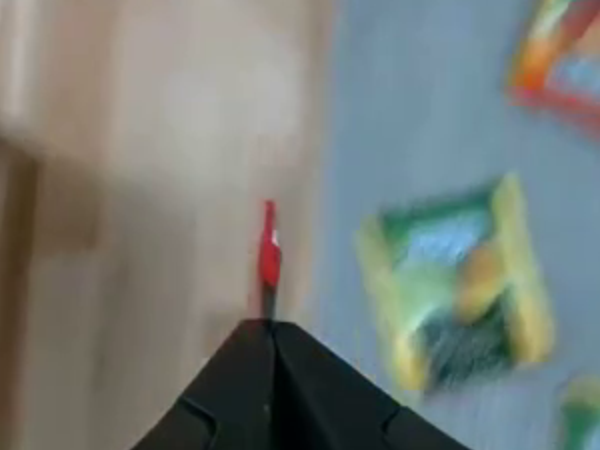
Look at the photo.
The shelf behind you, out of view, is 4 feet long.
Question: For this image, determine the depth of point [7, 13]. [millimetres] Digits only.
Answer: 254

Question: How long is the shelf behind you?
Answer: The shelf behind you is 4 feet long.

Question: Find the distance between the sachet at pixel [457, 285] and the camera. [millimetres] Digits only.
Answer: 280

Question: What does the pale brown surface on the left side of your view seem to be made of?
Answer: It seems to be made of wood or a wood-look material.

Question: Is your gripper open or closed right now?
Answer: It looks closed.

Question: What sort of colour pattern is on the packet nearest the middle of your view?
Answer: It has a blurry printed design in green and yellow, with a pale patch near the top.

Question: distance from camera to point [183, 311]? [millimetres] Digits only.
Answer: 260

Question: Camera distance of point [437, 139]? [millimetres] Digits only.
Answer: 282

